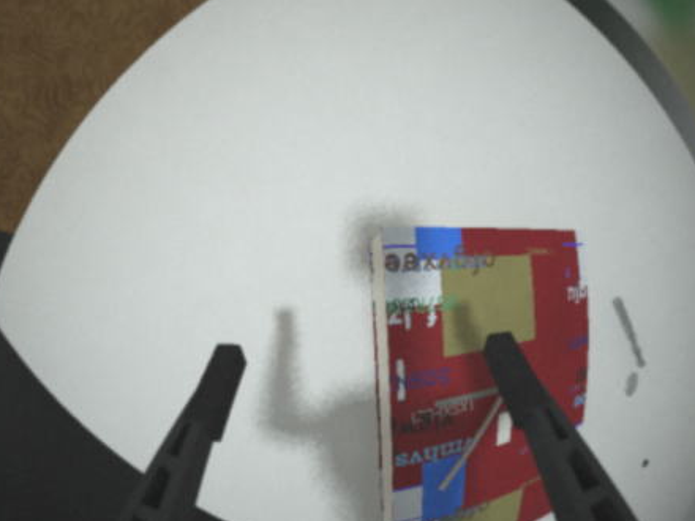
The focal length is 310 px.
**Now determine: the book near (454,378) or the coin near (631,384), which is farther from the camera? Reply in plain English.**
My answer is the coin.

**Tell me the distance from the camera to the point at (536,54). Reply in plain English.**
Looks like 224 mm.

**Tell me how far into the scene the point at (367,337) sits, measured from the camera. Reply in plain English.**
The camera is 166 mm from the point at (367,337).

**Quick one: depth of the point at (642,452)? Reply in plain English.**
Depth: 201 mm.

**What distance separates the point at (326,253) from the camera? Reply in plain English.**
It's about 167 mm away.

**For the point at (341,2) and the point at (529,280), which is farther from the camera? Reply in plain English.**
It's the point at (341,2).

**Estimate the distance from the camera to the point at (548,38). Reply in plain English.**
Approximately 235 mm.

